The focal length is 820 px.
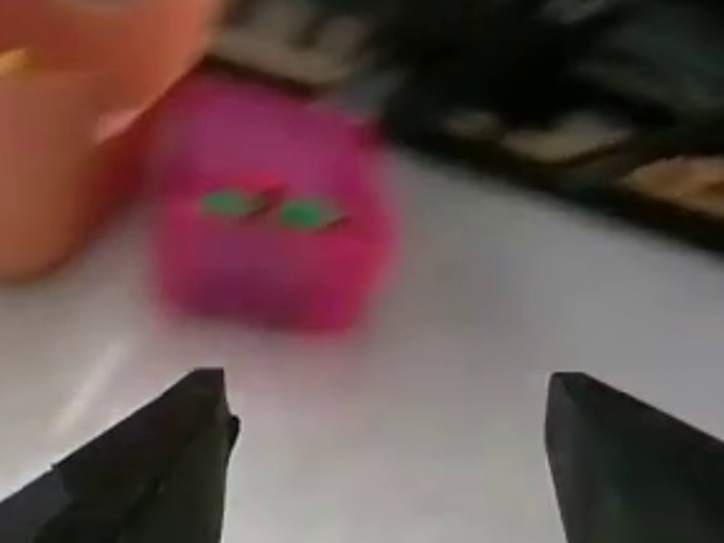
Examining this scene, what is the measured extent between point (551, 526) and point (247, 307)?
0.185m

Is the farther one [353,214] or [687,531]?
[353,214]

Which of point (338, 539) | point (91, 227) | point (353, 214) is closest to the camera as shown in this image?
point (338, 539)

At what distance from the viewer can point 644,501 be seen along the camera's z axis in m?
0.080

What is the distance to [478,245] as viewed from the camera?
602 millimetres

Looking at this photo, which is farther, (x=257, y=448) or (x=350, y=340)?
(x=350, y=340)

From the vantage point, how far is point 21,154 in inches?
13.96

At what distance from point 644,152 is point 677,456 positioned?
0.704 metres

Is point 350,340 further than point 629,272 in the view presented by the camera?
No

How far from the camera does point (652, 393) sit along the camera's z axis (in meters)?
0.501

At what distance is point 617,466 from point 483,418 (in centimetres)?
35.3

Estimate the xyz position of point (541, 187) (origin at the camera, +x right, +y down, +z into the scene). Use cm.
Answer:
(15.5, -7.3, 72.5)

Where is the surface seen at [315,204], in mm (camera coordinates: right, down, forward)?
(-32, -45, 548)

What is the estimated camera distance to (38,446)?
1.067ft

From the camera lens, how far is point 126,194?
0.497m

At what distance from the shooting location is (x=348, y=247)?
0.416 metres

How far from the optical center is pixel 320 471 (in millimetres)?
364

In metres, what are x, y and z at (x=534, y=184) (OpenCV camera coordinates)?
(0.148, -0.076, 0.725)

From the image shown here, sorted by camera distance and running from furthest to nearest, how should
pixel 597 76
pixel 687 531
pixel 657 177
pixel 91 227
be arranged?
pixel 597 76 > pixel 657 177 > pixel 91 227 > pixel 687 531

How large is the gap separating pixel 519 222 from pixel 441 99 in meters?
0.128

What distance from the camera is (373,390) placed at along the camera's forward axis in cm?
42.2

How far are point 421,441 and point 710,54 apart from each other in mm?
769
